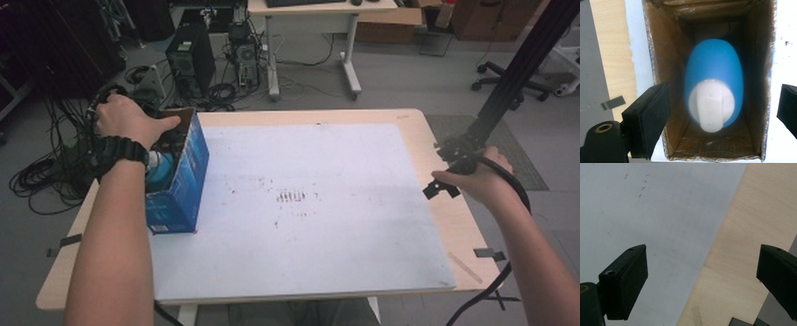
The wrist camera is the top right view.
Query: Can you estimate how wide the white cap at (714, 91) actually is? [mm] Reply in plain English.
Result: The physical width of the white cap at (714, 91) comes out to 32 mm.
